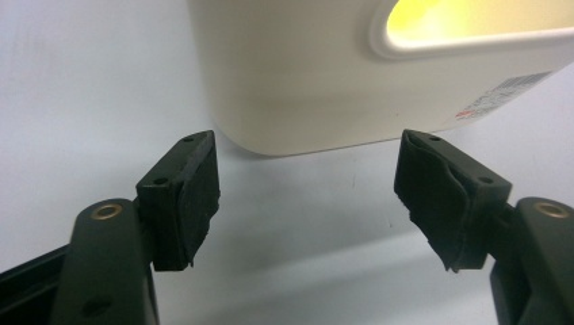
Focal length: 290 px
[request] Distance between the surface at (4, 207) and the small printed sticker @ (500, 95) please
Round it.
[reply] 0.23 meters.
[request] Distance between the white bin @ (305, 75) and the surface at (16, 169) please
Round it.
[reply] 0.14 meters.
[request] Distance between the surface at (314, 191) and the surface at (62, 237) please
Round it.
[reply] 0.12 meters.
